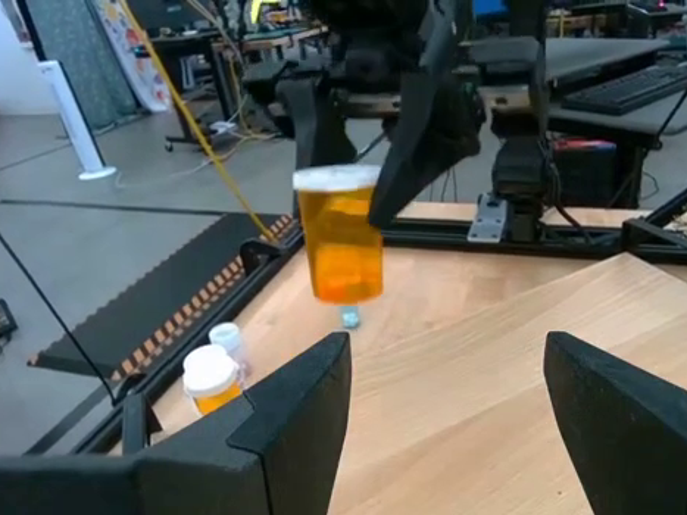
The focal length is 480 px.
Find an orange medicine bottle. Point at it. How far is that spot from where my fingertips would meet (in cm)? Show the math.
Where the fingertips would meet: at (452, 352), depth ~ 11.0 cm
Orange medicine bottle: at (342, 243), depth ~ 23.6 cm
Forward = object depth - fingertip depth = 23.6 - 11.0 = 12.6 cm
Right of the fingertips ~ -4.3 cm
Down from the fingertips ~ -3.2 cm
Distance = sqrt(forward**2 + right**2 + down**2) = sqrt(12.6**2 + (-4.3)**2 + (-3.2)**2) = 13.7 cm
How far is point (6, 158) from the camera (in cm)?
475.7
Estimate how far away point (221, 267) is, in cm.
256.6
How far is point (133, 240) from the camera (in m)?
2.986
